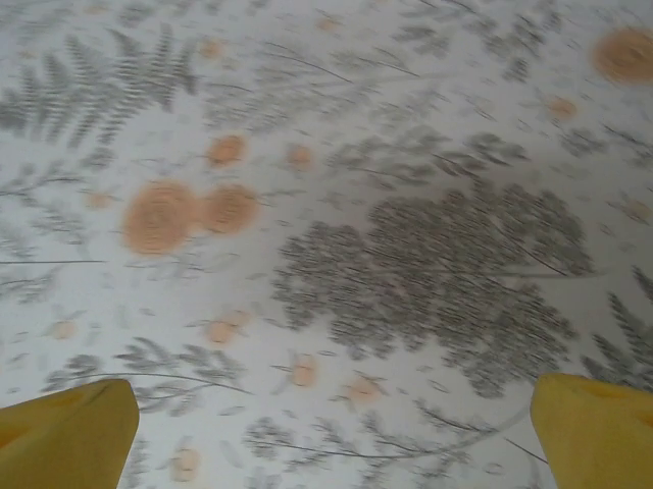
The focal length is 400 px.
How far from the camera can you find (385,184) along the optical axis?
216 mm

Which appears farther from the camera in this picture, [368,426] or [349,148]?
[349,148]

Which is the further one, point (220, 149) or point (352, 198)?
point (220, 149)

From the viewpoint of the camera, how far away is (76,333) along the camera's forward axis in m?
0.213

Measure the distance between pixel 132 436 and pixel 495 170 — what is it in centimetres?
19.8

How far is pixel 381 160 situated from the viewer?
0.727 ft

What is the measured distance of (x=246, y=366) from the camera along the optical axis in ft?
0.641

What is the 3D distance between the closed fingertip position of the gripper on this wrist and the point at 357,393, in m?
0.098

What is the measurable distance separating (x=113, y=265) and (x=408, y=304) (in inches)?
6.44

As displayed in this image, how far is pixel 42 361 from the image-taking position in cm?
21.0

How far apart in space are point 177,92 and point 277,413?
20.5 cm

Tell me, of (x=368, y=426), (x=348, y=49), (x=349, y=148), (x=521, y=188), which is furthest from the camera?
(x=348, y=49)

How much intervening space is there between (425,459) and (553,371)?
0.069m

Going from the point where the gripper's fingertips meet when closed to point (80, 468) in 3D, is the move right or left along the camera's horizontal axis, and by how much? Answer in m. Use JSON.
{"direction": "left", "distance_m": 0.048}

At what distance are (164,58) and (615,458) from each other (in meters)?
0.304

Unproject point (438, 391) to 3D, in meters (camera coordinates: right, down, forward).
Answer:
(0.049, 0.067, 0.180)

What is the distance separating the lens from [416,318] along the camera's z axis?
192mm

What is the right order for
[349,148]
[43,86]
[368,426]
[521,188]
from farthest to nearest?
[43,86] > [349,148] > [521,188] > [368,426]

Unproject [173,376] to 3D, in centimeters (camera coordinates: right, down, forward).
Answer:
(-7.8, 6.6, 19.8)

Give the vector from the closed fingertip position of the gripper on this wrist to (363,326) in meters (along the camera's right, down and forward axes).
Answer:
(0.015, 0.004, 0.101)

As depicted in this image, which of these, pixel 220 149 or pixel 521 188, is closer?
pixel 521 188

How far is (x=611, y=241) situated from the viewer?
0.627ft

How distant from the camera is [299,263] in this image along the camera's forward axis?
0.209m

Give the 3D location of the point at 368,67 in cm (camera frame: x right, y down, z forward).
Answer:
(2.4, -10.8, 24.3)

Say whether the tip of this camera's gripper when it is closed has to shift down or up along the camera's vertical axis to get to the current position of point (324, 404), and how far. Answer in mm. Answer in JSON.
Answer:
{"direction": "down", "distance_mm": 39}

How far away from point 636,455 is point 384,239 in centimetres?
14.9

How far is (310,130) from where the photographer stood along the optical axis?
0.234 meters
